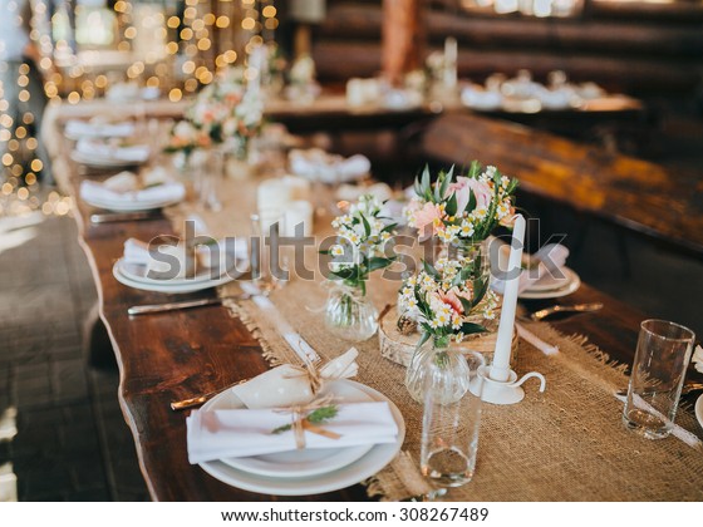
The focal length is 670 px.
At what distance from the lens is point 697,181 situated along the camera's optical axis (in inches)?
116

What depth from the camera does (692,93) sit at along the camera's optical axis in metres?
9.37

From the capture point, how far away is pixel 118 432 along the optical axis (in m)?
2.62

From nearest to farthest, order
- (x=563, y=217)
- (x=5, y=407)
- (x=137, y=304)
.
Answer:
1. (x=137, y=304)
2. (x=5, y=407)
3. (x=563, y=217)

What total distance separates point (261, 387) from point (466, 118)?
3651 mm

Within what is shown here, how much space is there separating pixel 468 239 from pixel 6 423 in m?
2.16

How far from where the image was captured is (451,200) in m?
1.35

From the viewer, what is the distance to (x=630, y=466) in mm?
1131

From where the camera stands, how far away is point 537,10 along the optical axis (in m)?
8.49

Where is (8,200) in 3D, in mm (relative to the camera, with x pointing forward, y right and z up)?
(5579, -2848, 526)

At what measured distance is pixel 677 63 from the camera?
30.8 ft

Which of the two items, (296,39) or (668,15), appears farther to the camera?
(668,15)

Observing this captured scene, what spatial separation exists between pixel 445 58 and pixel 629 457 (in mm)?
5036

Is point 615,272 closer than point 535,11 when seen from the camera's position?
Yes

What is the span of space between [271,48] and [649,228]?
3360mm

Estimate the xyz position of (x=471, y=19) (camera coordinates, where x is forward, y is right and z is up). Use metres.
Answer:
(8.13, 1.46, 2.96)

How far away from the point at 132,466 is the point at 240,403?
4.65ft

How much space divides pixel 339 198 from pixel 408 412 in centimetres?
156

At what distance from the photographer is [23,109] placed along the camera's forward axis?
18.4ft

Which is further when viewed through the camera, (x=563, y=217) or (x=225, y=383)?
(x=563, y=217)

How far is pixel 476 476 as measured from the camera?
3.56 feet

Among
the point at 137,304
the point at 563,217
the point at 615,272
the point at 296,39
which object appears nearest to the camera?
the point at 137,304

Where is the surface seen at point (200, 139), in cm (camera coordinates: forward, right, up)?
(278, -63, 51)
